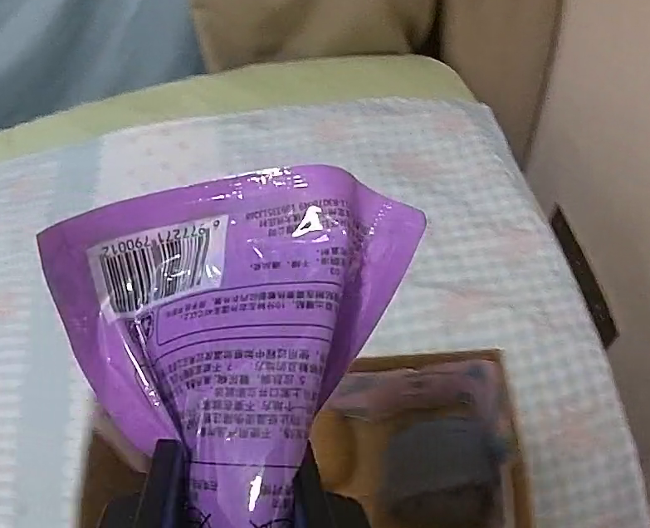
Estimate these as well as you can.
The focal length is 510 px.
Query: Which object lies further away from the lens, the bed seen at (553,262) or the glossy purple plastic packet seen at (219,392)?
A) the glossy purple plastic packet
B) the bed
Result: B) the bed
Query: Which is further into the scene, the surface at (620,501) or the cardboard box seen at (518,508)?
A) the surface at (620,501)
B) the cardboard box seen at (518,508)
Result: A) the surface at (620,501)
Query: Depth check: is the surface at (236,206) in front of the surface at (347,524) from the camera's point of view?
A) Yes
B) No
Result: B) No
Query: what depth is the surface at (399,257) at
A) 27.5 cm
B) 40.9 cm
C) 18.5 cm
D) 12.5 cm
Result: D) 12.5 cm
